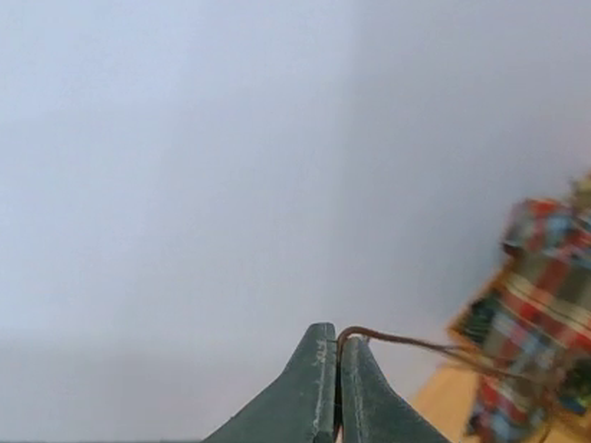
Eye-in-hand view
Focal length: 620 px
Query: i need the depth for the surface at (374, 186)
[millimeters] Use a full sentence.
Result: The distance from the camera to the surface at (374, 186) is 771 mm.
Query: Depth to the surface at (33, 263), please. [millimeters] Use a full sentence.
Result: From the look of it, the surface at (33, 263) is 632 mm from the camera.
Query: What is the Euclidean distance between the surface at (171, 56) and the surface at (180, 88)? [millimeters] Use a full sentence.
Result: The estimated distance from the surface at (180, 88) to the surface at (171, 56) is 31 mm.
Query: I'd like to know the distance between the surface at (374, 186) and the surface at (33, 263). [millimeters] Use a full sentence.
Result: A string stretched from the surface at (374, 186) to the surface at (33, 263) would measure 392 mm.
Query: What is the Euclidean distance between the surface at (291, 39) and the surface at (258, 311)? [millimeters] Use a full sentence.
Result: A string stretched from the surface at (291, 39) to the surface at (258, 311) would measure 313 mm.
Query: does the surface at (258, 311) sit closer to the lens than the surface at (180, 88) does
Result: no
